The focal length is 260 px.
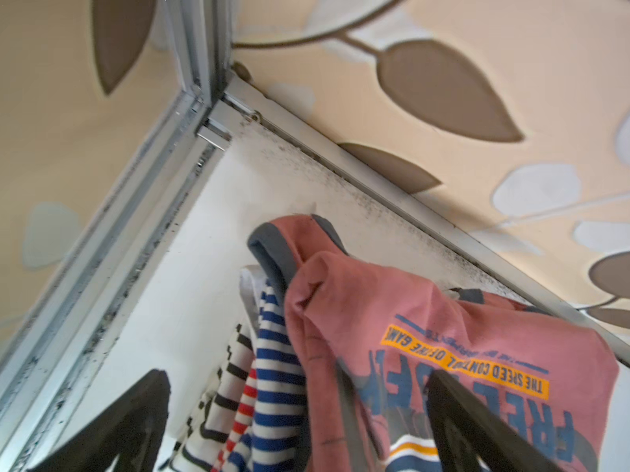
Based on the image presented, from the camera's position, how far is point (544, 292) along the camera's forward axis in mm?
349

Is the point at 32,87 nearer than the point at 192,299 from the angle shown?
Yes

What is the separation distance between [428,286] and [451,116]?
125 millimetres

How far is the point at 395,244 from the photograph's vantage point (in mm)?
270

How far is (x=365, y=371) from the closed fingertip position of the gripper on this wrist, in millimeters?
44

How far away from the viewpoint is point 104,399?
0.575 ft

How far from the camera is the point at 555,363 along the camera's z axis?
186mm

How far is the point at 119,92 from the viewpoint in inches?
7.01

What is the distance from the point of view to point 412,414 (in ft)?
0.474

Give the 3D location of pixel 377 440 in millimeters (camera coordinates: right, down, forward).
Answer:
(29, 90, 127)

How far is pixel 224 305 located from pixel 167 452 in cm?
10.2

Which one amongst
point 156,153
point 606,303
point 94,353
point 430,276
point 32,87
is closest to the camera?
point 32,87

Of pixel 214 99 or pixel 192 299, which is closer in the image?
pixel 192 299

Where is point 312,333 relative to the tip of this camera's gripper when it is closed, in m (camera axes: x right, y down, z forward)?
(0.005, -0.006, 0.036)

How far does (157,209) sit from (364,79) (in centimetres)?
19.6

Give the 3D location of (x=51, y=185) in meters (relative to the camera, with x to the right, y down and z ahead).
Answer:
(-0.170, -0.031, 0.159)

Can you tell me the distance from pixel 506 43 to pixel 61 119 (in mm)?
254

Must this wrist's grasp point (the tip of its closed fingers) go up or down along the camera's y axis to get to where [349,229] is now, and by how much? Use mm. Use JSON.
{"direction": "up", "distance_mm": 57}

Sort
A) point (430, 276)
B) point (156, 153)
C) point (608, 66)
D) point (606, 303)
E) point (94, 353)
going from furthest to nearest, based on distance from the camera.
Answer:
point (606, 303) > point (430, 276) > point (156, 153) > point (94, 353) > point (608, 66)

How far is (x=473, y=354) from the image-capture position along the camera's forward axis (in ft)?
0.539

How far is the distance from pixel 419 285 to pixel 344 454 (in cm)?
8.4

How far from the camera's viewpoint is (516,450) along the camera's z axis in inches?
2.50

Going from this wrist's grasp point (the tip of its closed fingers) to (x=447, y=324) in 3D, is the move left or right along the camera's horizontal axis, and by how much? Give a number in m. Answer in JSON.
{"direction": "right", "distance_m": 0.083}

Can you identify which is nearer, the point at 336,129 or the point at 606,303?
the point at 336,129

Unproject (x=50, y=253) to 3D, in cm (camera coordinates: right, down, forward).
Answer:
(-20.4, 1.2, 18.9)

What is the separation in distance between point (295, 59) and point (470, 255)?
269mm

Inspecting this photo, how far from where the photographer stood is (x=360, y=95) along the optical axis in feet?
0.724
